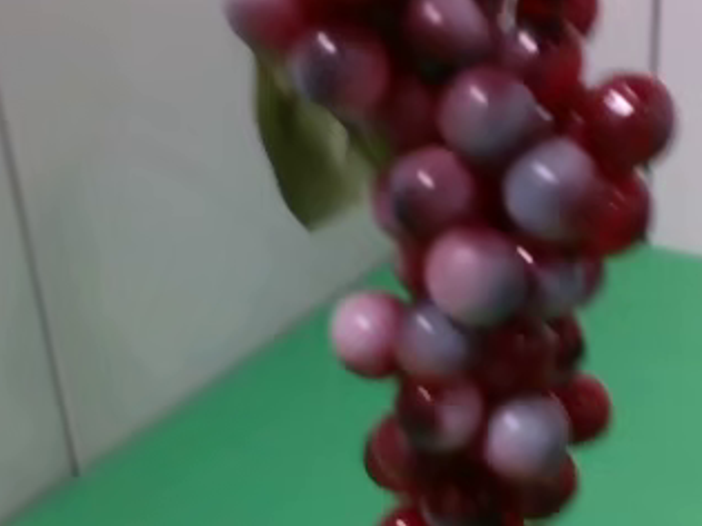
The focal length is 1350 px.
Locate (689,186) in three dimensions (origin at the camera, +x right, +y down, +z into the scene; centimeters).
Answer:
(22.2, -5.1, 88.8)

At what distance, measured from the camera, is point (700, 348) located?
2.437 ft

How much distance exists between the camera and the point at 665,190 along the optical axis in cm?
89.8

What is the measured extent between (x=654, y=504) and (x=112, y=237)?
0.30 meters

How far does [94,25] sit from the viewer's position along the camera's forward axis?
0.67 meters

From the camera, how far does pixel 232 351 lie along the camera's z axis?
80.0cm

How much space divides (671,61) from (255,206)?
28.2cm

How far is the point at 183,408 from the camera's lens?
0.75 meters

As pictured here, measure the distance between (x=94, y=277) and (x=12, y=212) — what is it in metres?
0.06

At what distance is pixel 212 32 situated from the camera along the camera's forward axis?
2.438ft

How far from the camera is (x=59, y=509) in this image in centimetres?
66.1

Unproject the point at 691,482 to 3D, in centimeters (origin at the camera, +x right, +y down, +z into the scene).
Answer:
(16.4, 10.5, 63.9)

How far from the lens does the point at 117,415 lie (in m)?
0.73

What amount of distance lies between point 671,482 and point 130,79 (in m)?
0.34

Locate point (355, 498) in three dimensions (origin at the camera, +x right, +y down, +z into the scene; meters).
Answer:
(0.002, 0.113, 0.645)

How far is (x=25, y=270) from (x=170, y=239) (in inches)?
4.05

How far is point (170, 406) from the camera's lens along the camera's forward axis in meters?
0.76

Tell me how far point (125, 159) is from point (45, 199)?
0.06 metres
